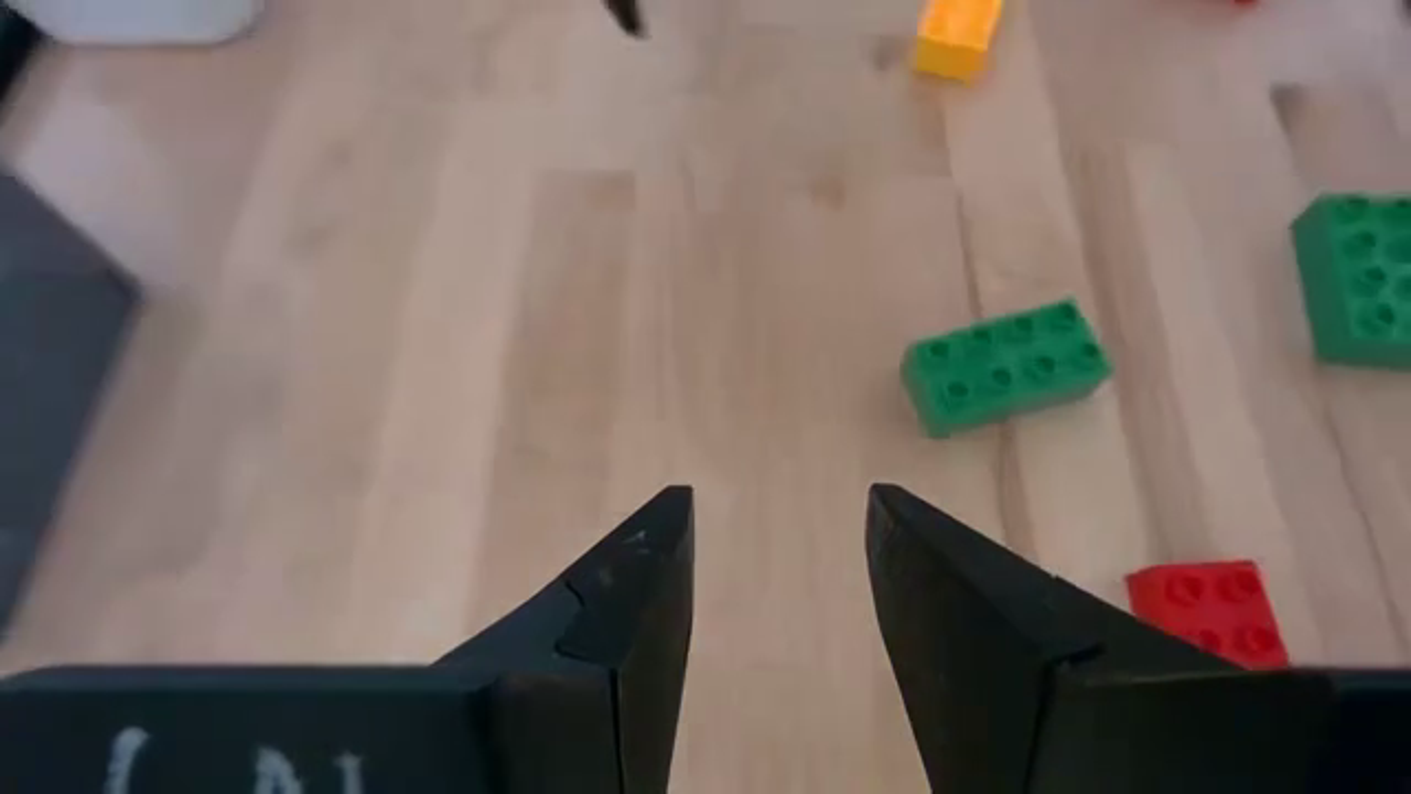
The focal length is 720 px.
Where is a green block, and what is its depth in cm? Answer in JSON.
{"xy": [1004, 365], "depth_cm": 24.9}
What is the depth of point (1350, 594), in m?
0.228
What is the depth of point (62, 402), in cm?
27.9
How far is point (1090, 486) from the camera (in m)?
0.249
